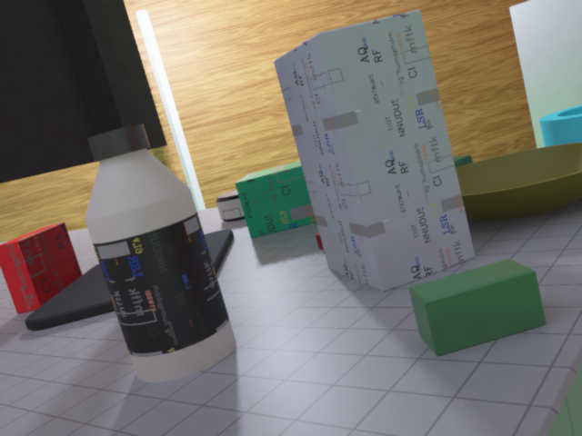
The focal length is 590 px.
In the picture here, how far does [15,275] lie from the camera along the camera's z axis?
1.884 ft

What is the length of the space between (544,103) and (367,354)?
2.750 metres

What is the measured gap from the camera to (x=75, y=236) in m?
1.181

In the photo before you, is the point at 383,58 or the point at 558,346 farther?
the point at 383,58

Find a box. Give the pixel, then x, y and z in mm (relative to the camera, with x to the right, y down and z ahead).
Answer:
(376,152), at (50, -39, 346)

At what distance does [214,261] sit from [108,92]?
0.598ft

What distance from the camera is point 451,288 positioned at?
0.842ft

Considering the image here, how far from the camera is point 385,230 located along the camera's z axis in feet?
1.153

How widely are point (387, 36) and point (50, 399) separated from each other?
0.282 metres

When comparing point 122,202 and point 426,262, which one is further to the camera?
point 426,262

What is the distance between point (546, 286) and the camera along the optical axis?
299 millimetres

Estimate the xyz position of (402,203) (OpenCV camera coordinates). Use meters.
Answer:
(0.067, -0.009, 0.354)

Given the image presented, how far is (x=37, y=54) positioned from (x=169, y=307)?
0.888ft

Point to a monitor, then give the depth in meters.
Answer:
(69, 107), 0.499 meters

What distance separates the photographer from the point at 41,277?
0.589 meters

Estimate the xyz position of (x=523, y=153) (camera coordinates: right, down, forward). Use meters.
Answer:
(0.209, -0.059, 0.531)

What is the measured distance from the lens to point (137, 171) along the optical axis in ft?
0.998

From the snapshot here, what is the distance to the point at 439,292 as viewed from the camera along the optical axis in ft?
0.840

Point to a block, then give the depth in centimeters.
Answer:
(477, 306), 25.2 centimeters

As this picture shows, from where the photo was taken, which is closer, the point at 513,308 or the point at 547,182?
the point at 513,308
